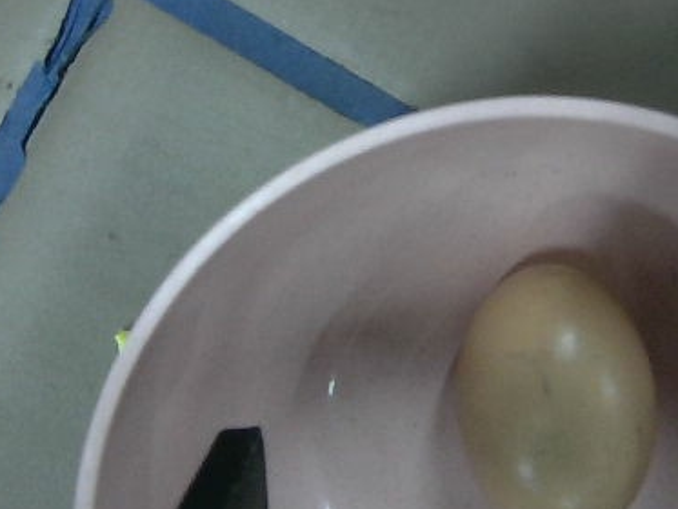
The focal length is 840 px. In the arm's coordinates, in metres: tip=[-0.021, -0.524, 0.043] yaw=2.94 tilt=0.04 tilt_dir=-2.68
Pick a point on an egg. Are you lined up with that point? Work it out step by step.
Egg: at (551, 369)
Spot straight below the gripper: (510, 426)
Offset right in the image ≈ 0.008 m
Offset up in the image ≈ 0.011 m
Image right, in the arm's axes = (cos(yaw), sin(yaw)) = (cos(2.94), sin(2.94)) = (-0.980, 0.200)
Image up, in the arm's axes = (-sin(yaw), cos(yaw)) = (-0.200, -0.980)
Move = offset right × image right + offset up × image up = 0.008 × (-0.980, 0.200) + 0.011 × (-0.200, -0.980) = (-0.010, -0.009) m
Goal = tip + move = (-0.021, -0.524) + (-0.010, -0.009) = (-0.031, -0.533) m
Length of the move = √((-0.010)² + (-0.009)²) = 0.013 m
Lined up (within 0.02 m)? 0.013 < 0.02, so yes
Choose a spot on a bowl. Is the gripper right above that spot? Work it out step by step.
Bowl: at (309, 322)
Spot straight below the gripper: (510, 426)
Offset right in the image ≈ -0.043 m
Offset up in the image ≈ 0.016 m
Image right, in the arm's axes = (cos(yaw), sin(yaw)) = (cos(2.94), sin(2.94)) = (-0.980, 0.200)
Image up, in the arm's axes = (-sin(yaw), cos(yaw)) = (-0.200, -0.980)
Move = offset right × image right + offset up × image up = -0.043 × (-0.980, 0.200) + 0.016 × (-0.200, -0.980) = (0.039, -0.024) m
Goal = tip + move = (-0.021, -0.524) + (0.039, -0.024) = (0.018, -0.548) m
Length of the move = √(0.039² + (-0.024)²) = 0.046 m
Lined up (within 0.02 m)? 0.046 ≥ 0.02, so no
